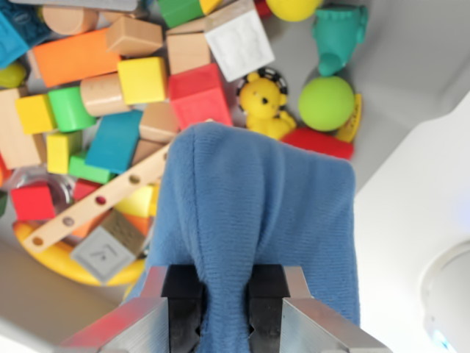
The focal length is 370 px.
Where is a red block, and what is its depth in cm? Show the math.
Position in the image: (198, 101)
Opposite edges: (172, 107), (224, 93)
Size in pixels = sqrt((224 - 172)^2 + (107 - 93)^2) = 54 px
Real size: about 5.6 cm
Depth = focal length * real size / size in pixels = 370 * 5.6 / 54 = 38.4 cm
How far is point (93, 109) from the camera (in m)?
0.418
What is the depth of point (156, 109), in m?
0.442
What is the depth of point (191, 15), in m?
0.400
